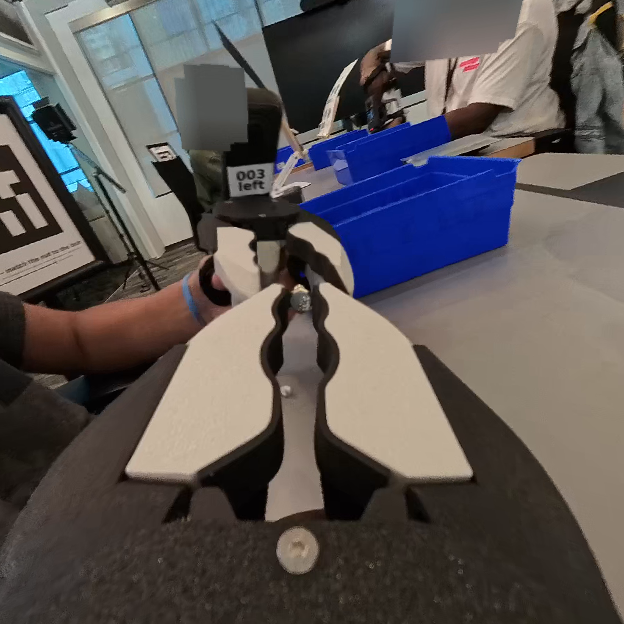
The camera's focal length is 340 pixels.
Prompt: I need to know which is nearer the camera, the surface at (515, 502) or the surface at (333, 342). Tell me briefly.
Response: The surface at (515, 502), by the look of it.

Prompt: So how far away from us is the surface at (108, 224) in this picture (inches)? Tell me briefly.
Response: Depth: 178.9 in.

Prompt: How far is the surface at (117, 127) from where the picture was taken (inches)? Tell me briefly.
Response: Approximately 175.5 in.

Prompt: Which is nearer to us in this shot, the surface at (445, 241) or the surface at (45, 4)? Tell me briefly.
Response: The surface at (445, 241) is closer to the camera.

